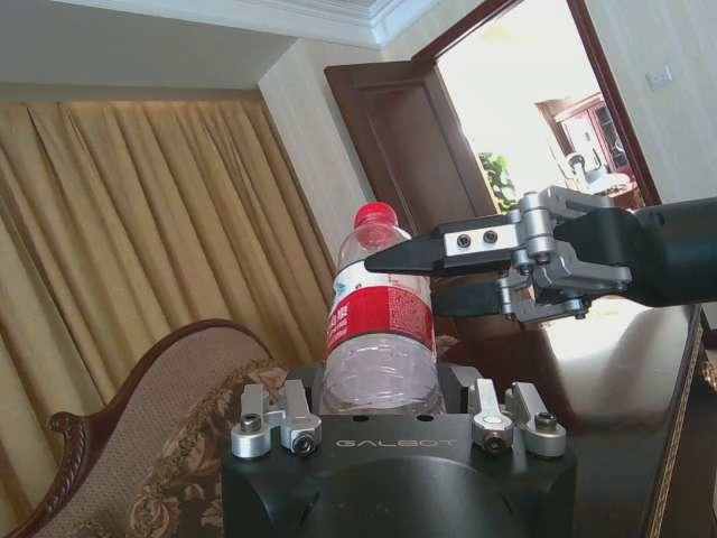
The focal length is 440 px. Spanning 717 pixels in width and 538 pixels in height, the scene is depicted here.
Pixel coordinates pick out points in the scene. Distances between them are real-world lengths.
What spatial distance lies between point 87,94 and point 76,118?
5.29 inches

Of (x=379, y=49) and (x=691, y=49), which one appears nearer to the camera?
(x=691, y=49)

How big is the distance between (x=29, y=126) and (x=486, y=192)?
7.801 ft

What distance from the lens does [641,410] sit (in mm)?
478

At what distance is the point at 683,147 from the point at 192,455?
91.49 inches

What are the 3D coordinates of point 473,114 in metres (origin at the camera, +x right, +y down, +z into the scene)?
(0.714, -1.002, 2.769)

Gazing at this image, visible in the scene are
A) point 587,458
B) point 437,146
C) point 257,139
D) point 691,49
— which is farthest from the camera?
point 257,139

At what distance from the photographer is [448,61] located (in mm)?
2683

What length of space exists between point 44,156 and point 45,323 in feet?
2.687

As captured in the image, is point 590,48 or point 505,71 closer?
point 590,48

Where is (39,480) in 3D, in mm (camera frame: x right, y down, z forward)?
(-1249, 805, 1711)

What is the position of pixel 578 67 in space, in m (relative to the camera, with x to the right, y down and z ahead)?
(1.181, -1.113, 2.363)

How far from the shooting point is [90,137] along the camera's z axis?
2242 millimetres

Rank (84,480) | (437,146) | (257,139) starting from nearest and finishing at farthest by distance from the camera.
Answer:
(84,480) < (437,146) < (257,139)

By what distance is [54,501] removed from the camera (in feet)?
4.412

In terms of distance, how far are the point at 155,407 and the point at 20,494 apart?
0.691m

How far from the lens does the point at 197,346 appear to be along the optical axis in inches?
68.40

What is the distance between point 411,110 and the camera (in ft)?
7.979

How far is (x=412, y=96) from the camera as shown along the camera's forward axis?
8.052ft

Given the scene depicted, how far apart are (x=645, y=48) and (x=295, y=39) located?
164.0cm

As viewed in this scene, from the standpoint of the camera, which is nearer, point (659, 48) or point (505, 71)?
point (659, 48)

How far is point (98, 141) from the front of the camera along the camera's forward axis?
226.0 centimetres

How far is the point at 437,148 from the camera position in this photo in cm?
248.1
